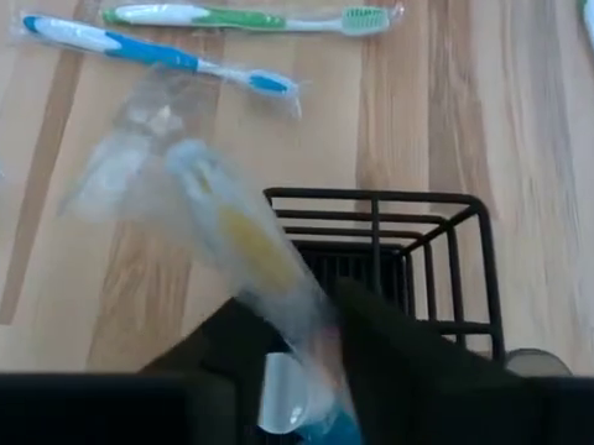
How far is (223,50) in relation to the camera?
256mm

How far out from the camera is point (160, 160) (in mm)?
232

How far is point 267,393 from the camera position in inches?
3.95

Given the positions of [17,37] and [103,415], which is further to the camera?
[17,37]

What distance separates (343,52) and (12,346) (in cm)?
25.9

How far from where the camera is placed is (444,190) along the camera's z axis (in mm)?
246

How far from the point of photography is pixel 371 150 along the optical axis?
0.25m

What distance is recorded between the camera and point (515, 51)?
276mm

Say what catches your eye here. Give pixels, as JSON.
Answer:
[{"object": "wrapped yellow brush", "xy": [239, 247]}]

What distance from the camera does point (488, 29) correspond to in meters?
0.28

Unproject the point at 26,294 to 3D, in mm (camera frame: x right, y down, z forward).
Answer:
(-146, 39, 204)

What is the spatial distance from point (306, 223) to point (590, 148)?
182 mm

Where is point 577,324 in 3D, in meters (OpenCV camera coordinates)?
(0.150, 0.055, 0.228)

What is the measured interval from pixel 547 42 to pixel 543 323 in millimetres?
185

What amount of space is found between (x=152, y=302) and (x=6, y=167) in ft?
0.40

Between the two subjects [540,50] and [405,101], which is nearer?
[405,101]

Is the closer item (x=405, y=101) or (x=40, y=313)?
(x=40, y=313)

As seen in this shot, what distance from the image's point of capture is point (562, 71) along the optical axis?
274mm
